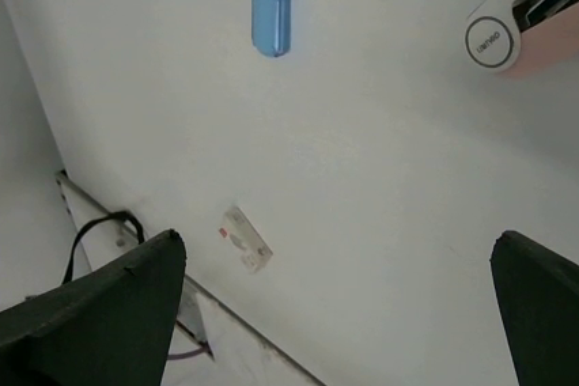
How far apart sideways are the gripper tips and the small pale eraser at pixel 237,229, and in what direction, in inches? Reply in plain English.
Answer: Relative to the jaws, the side-to-side position of the small pale eraser at pixel 237,229 is 3.7 in left.
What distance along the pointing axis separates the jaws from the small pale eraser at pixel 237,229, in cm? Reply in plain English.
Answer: The forward offset of the small pale eraser at pixel 237,229 from the gripper's fingertips along the tool axis is 18.6 cm.
